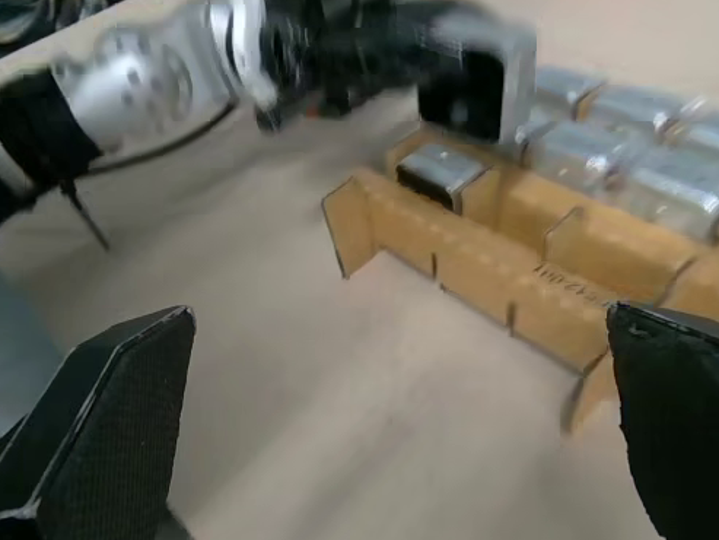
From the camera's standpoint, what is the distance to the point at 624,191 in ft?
0.81

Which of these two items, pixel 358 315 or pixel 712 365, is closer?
pixel 712 365

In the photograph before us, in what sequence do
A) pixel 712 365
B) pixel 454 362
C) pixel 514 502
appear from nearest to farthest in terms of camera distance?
pixel 712 365 < pixel 514 502 < pixel 454 362

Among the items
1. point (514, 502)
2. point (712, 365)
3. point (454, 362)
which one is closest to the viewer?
point (712, 365)

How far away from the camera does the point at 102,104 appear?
304mm

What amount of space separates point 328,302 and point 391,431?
80 millimetres

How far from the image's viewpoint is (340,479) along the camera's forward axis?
0.23 meters

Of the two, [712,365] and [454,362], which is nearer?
[712,365]

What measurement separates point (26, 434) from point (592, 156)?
25.1 cm

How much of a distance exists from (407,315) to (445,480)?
8.4 cm

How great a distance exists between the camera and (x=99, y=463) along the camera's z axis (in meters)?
0.06

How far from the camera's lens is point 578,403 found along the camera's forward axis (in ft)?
0.72

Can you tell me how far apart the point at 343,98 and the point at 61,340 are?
0.20m

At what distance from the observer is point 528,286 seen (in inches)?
9.19

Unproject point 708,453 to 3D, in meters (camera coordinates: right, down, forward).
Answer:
(0.043, 0.022, 0.071)

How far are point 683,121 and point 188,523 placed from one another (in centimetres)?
28.2

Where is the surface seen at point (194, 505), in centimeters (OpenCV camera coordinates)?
(-6.8, 9.7, 23.3)

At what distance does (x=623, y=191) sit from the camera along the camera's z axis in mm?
249

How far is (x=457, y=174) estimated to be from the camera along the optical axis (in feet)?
0.90

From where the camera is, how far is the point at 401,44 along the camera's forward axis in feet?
0.76

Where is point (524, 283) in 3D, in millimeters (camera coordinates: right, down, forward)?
(66, 6, 234)

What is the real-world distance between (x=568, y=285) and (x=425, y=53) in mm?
106

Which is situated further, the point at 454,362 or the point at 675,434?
the point at 454,362
